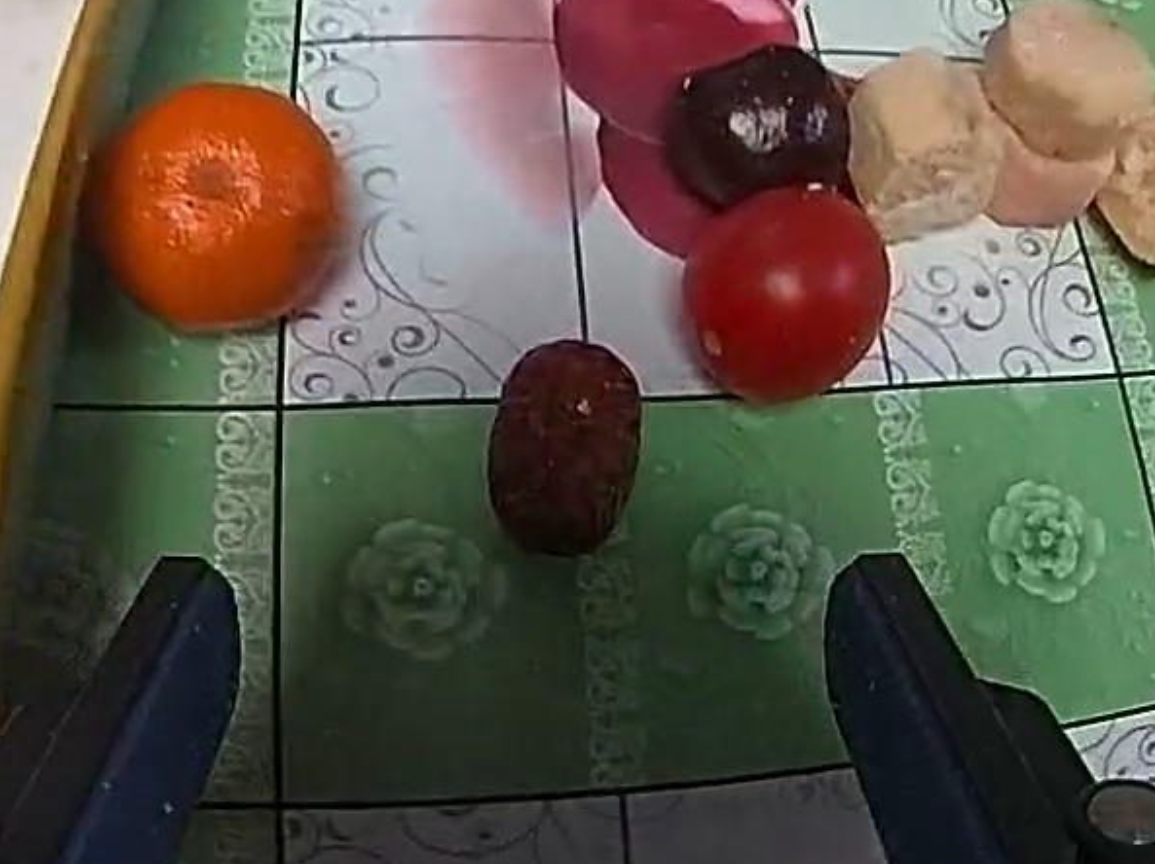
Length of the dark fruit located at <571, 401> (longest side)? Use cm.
2.9
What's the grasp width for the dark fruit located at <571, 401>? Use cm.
2.0
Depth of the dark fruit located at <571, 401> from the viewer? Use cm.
16.0
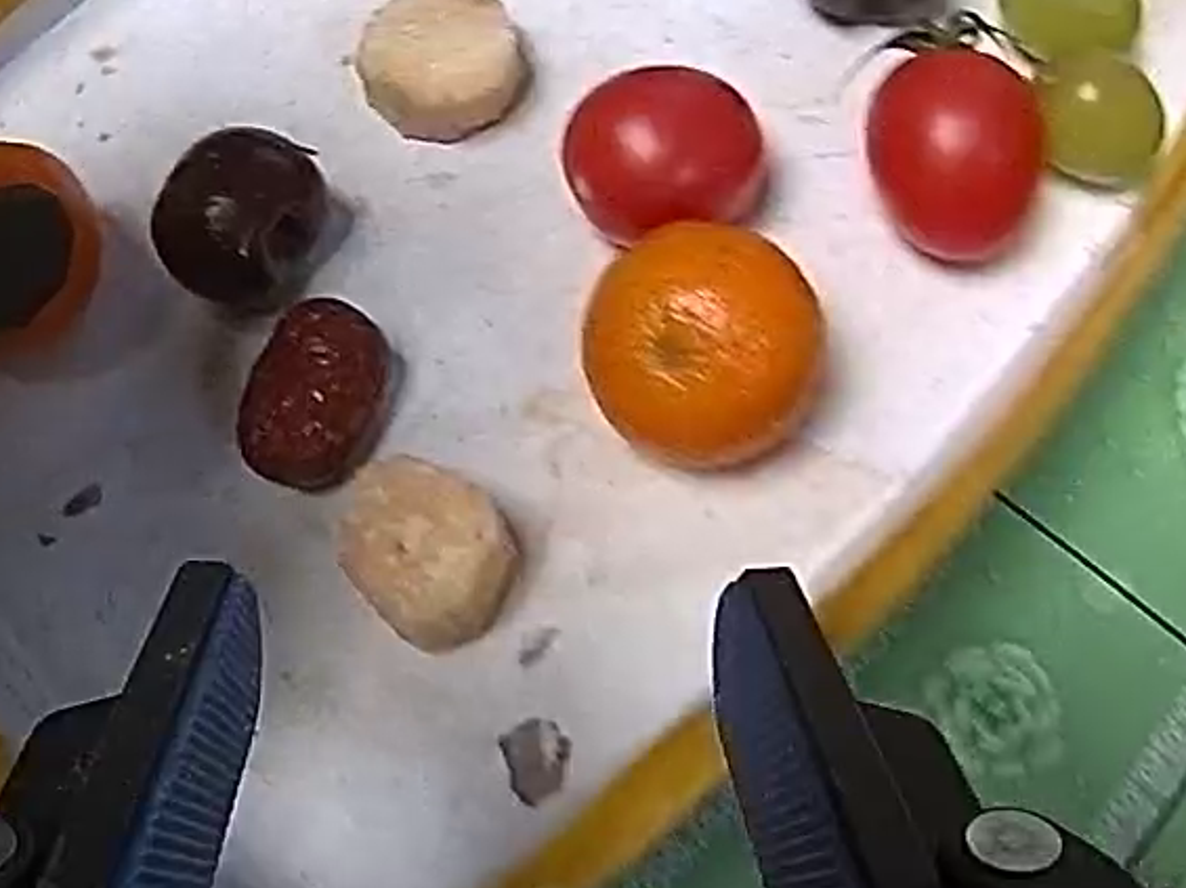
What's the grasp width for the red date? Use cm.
2.2
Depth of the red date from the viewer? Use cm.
19.5
